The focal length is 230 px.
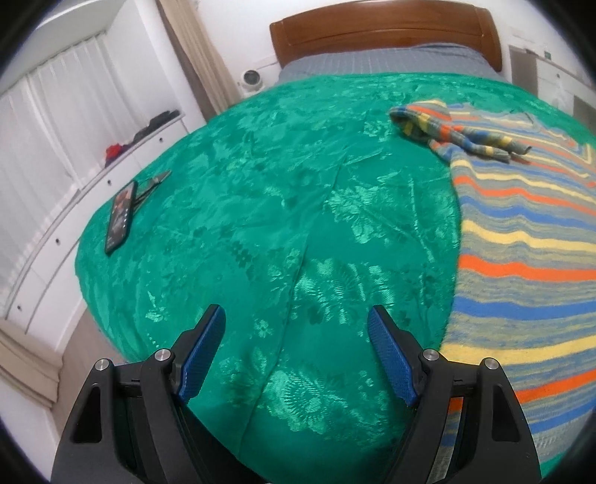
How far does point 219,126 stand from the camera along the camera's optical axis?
1.867 feet

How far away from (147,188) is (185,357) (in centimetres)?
44.2

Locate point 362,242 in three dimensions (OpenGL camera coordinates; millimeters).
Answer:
(46, 2, -151)

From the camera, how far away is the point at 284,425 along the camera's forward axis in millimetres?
91

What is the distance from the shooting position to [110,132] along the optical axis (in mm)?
1531

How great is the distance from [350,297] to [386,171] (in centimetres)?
13.4

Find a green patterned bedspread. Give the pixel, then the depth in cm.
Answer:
[260, 223], 19.7 cm

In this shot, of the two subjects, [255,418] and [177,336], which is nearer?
[255,418]

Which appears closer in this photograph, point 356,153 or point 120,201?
point 356,153

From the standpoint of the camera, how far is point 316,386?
102mm

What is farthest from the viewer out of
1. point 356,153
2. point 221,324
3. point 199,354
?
point 356,153

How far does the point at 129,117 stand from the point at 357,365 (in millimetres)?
2730

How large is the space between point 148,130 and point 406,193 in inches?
89.07

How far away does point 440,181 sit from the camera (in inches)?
6.55

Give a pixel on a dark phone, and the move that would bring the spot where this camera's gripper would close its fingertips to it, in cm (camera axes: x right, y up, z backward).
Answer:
[120,212], offset (-32.5, 9.9, -21.0)

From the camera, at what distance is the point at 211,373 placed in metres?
0.121

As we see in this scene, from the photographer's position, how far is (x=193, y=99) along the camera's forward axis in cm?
176.2

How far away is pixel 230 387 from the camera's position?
0.112m

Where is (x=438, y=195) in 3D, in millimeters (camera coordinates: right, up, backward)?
(117, 41, -156)

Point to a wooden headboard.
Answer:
[383, 33]
